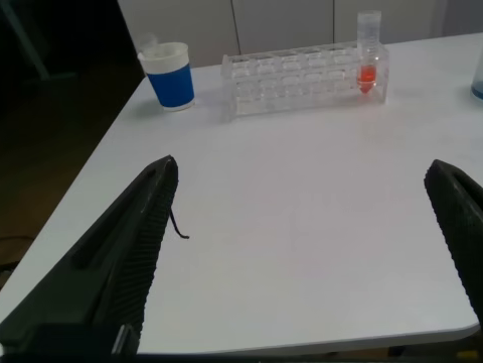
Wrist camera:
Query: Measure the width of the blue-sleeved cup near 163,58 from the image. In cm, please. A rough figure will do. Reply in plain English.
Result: 6 cm, roughly.
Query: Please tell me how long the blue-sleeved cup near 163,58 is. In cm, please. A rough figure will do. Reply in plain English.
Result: Roughly 11 cm.
